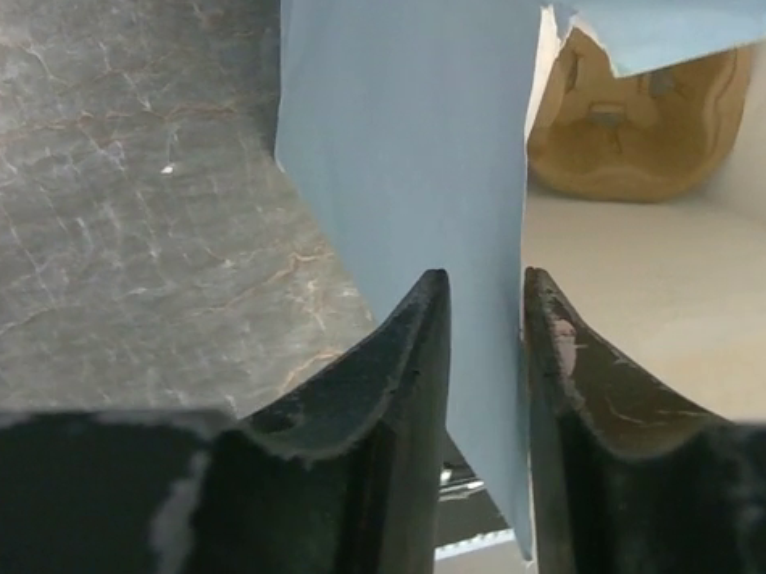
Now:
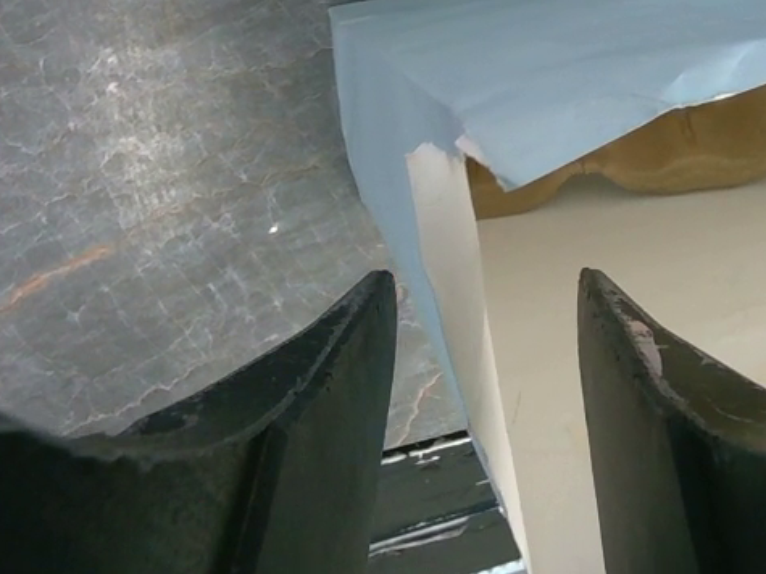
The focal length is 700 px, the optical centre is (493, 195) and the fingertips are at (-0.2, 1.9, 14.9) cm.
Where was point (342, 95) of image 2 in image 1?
[288, 34]
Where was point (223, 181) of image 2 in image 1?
[122, 104]
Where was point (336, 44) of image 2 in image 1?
out of view
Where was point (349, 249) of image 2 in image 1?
[246, 206]
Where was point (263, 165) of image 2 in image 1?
[172, 96]
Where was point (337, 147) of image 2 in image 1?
[260, 93]
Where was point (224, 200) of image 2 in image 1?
[118, 126]
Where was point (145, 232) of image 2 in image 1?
[15, 144]
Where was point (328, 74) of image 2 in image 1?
[267, 13]
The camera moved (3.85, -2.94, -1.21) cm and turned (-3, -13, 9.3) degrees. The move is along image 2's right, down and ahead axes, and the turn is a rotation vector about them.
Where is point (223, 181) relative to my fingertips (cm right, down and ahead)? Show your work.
In image 1: (122, 104)
Lens distortion: small
Without the rotation = (122, 104) rotated by (3, 13, -9.3) degrees = (293, 120)
Parallax in x = 293 − 223 = 70 px
Pixels from centre = 293 − 493 = -200 px
Depth = (focal length × move right − pixels from centre × move ahead) / parallax = (700 × 3.85 − (-200) × (-1.21)) / 70 = (2695 − 242) / 70 = 2453 / 70 = 35.0 cm
Right of the camera = (x − centre x) × depth / focal length = (223 − 493) × 35.0 / 700 = -13.5 cm
Down from the camera = (y − centre y) × depth / focal length = (181 − 195) × 35.0 / 700 = -0.7 cm
From the fingertips = (right, down, depth) − fingertips = (-13.5, -0.7, 35.0) − (-0.2, 1.9, 14.9) = (-13.3, -2.6, 20.1) cm
If I closed now, would that point be between the fingertips? no
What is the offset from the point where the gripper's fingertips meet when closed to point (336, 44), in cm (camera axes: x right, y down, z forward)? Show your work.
In image 1: out of view, so can't triangulate
Depth ≈ 33.7 cm
Right of the camera = (x − centre x) × depth / focal length = (336 − 493) × 33.7 / 700 = -7.6 cm
Down from the camera = (y − centre y) × depth / focal length = (44 − 195) × 33.7 / 700 = -7.3 cm
From the fingertips = (right, down, depth) − fingertips = (-7.6, -7.3, 33.7) − (-0.2, 1.9, 14.9) = (-7.4, -9.2, 18.8) cm
If I closed now, would that point be between the fingertips? no
